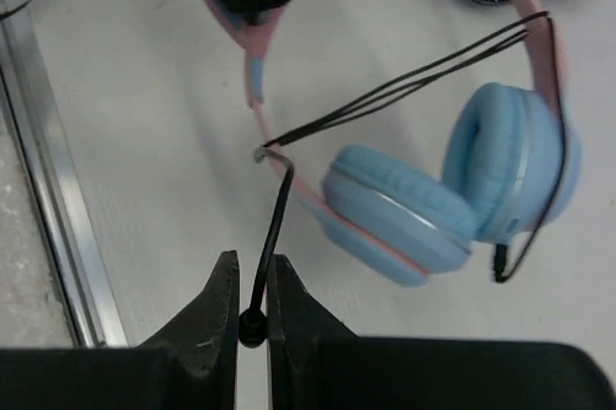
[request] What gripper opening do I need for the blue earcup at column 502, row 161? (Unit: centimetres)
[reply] 5.9 cm
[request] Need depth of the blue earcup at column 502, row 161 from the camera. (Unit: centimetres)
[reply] 24.4 cm
